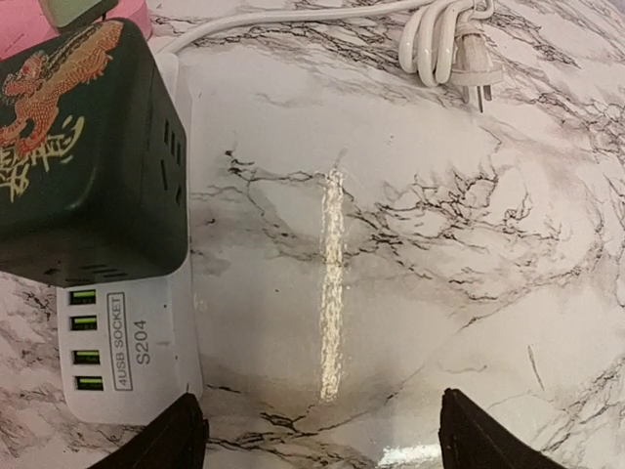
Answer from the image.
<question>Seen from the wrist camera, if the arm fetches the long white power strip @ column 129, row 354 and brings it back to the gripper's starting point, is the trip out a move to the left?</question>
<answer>yes</answer>
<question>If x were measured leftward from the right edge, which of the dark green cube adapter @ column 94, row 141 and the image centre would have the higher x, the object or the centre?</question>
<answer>the object</answer>
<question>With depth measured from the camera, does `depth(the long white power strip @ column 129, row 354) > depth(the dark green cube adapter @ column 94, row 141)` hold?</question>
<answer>yes</answer>
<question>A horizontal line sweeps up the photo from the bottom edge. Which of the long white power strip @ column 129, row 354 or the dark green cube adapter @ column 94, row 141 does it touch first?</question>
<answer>the long white power strip</answer>
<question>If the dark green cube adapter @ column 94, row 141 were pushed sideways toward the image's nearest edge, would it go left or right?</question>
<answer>left</answer>
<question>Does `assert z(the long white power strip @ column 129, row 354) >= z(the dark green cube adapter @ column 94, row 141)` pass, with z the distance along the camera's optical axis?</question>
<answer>yes</answer>
